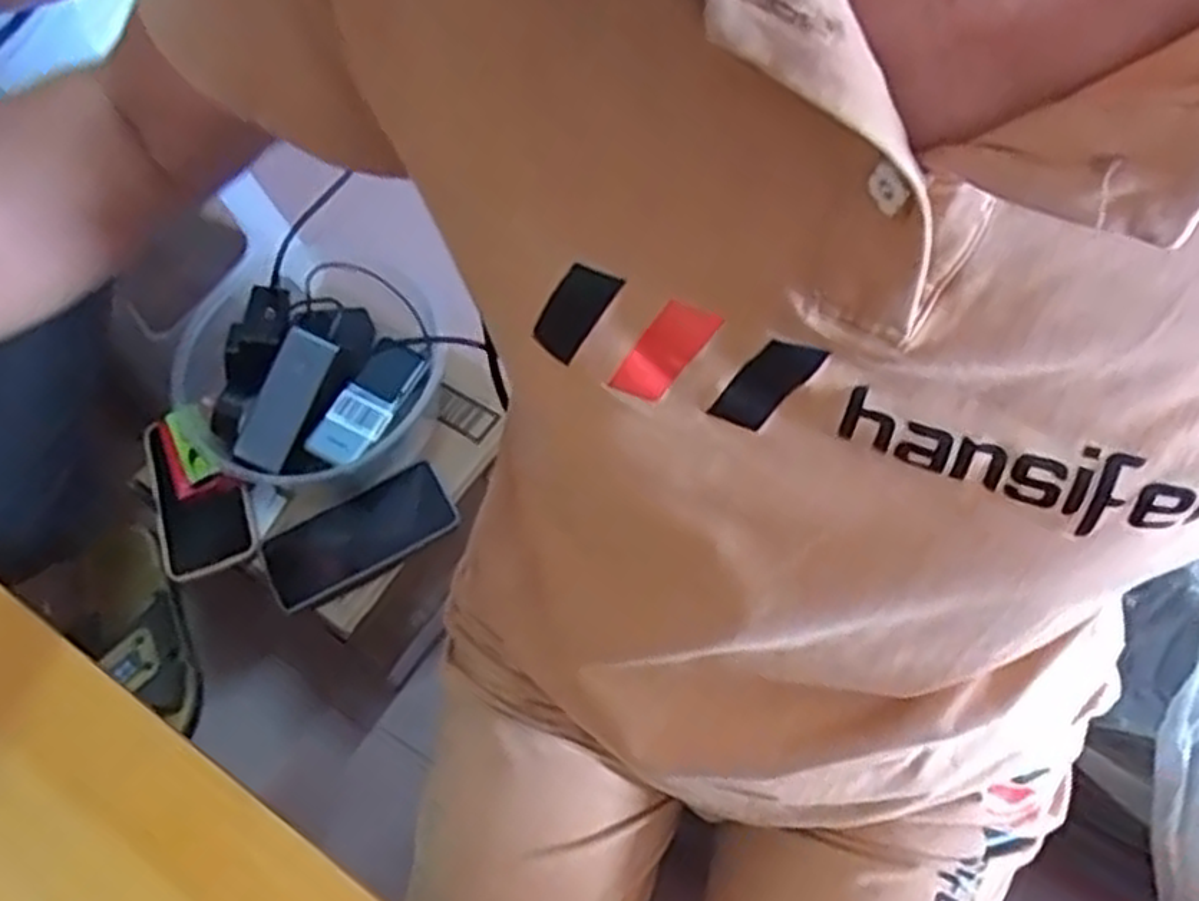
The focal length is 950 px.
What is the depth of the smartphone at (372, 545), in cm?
81.7
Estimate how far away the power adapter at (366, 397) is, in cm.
83.8
